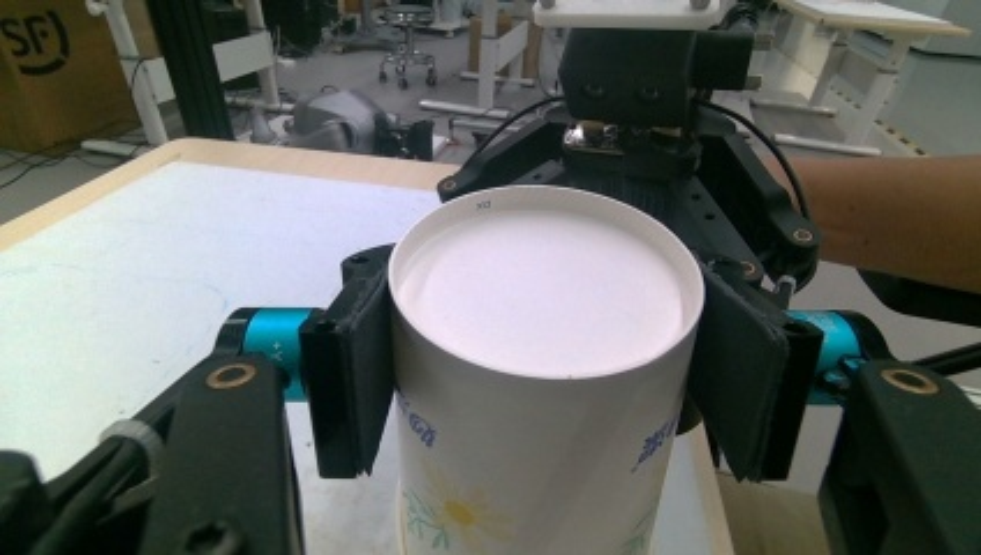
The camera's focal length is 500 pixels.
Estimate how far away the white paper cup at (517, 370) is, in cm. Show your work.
True span ~ 4.7 cm
Edge pixels: (396, 370), (686, 370)
Apparent span = 686 - 396 = 290 px
Depth = focal length * true span / apparent span = 500 * 4.7 / 290 = 8.1 cm
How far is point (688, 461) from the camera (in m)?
0.262
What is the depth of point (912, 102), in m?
3.201
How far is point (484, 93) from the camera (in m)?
2.589
